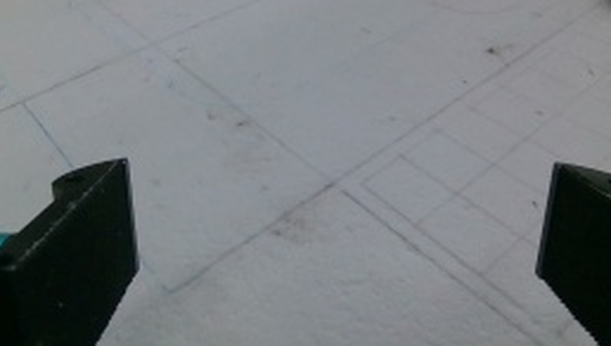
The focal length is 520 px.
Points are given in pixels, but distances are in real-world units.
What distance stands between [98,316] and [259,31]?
195 millimetres

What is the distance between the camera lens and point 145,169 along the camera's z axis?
18.6 cm

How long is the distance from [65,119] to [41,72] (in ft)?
0.146

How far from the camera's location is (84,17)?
0.895ft

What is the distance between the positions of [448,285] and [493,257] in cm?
1.8

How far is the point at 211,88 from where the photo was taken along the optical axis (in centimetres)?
22.0

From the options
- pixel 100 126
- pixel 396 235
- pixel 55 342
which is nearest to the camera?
pixel 55 342

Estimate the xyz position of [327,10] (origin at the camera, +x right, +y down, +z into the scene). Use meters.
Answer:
(0.011, -0.084, 0.266)

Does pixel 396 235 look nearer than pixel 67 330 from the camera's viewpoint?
No

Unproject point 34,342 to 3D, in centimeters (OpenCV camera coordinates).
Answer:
(-3.5, 2.2, 6.6)

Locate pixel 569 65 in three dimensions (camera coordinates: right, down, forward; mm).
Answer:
(113, -46, 223)

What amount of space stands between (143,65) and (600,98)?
7.68 inches

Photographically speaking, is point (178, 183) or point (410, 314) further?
point (178, 183)

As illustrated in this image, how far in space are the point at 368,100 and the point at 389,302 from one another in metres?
0.093

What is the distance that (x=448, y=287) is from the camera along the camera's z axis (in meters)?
0.147

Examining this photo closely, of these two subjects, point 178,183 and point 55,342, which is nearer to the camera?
point 55,342

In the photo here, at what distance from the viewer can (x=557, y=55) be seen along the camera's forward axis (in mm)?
228

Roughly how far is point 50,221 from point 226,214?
9.7 cm

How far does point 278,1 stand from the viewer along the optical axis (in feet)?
0.905

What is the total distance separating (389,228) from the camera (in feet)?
0.535

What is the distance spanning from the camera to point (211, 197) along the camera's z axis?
0.175m

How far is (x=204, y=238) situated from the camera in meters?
0.163

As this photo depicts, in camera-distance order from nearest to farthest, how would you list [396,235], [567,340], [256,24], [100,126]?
[567,340], [396,235], [100,126], [256,24]
